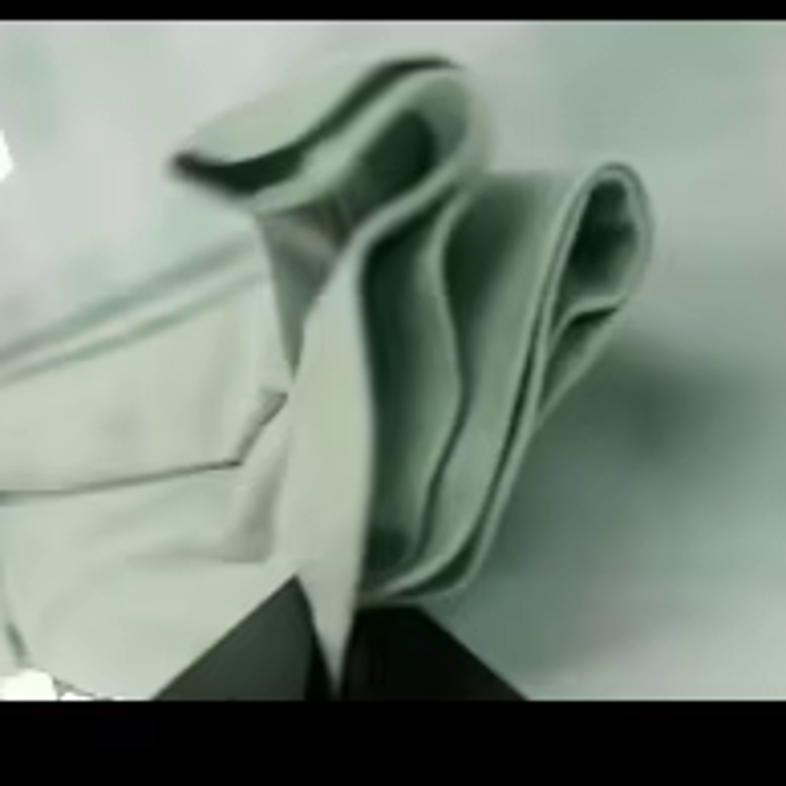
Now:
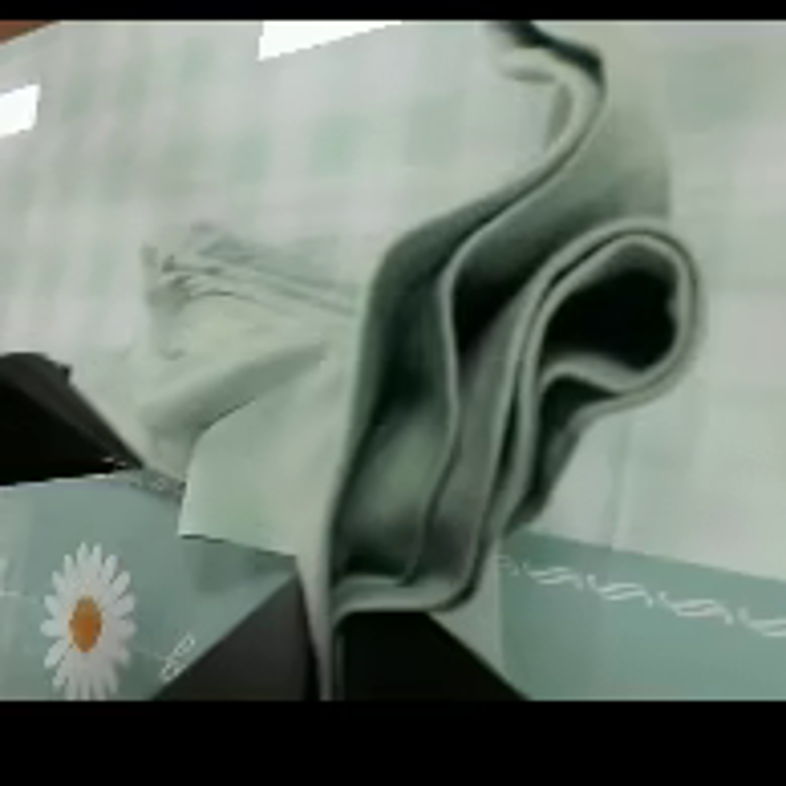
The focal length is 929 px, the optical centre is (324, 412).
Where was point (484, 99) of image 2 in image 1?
[3, 110]
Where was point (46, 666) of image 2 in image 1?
out of view
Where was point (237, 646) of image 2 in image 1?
on the gripper
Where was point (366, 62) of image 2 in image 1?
out of view
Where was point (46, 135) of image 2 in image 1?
out of view
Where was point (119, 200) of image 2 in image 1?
out of view
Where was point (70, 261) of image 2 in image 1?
out of view
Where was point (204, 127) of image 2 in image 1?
out of view
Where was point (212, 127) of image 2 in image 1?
out of view
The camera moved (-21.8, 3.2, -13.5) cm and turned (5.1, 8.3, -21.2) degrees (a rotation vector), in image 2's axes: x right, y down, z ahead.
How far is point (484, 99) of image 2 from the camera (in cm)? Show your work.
In image 1: (3, 110)
Lens distortion: small
With the camera's turn undone = (3, 110) rotated by (-5.1, -8.3, 21.2) degrees = (-18, 63)
Disparity in x = -18 - 484 = -502 px
Pixels from centre = -18 - 324 = -342 px
Depth = (focal length * move right - pixels from centre * move ahead) / disparity = (929 * (-21.8) - (-342) * (-13.5)) / (-502) = (-20252.2 - 4617) / (-502) = -24869.2 / (-502) = 49.5 cm
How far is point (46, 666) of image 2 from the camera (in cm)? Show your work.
In image 1: out of view, so can't triangulate
Depth by eye: about 69.2 cm
